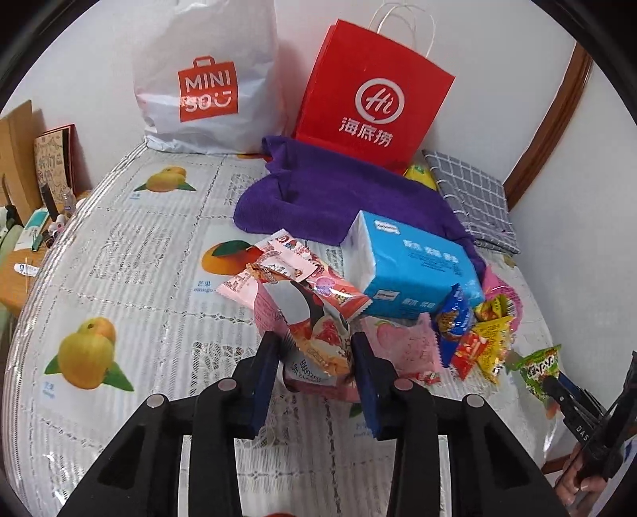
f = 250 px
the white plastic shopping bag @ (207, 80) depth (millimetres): 234
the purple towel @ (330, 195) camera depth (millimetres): 344
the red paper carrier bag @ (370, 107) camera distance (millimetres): 325
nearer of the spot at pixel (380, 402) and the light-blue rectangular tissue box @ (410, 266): spot at pixel (380, 402)
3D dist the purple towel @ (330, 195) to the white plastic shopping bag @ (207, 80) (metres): 0.256
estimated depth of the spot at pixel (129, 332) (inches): 5.8
